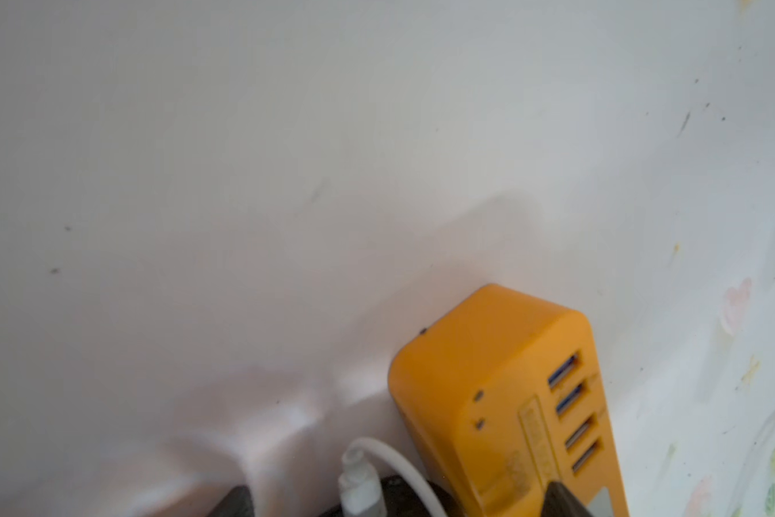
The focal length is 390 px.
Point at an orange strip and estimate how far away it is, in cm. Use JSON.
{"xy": [495, 385], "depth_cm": 9.4}
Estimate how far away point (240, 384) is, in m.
0.09
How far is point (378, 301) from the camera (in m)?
0.10
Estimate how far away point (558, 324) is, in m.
0.10
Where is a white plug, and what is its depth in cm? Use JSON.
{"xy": [362, 496], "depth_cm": 9.8}
